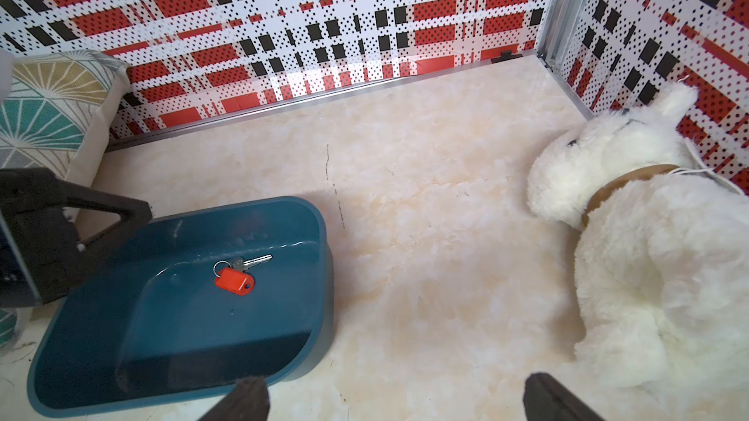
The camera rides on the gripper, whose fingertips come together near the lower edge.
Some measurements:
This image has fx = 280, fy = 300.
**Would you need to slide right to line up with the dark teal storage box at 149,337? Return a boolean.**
false

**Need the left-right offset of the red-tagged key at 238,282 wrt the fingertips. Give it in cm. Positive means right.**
-17.4

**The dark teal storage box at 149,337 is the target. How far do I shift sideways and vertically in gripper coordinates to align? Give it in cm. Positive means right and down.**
[-26.2, 13.1]

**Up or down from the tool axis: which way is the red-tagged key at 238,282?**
down

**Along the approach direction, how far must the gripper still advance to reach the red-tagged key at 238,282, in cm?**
19.1

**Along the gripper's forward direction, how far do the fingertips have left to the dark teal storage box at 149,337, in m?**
0.156

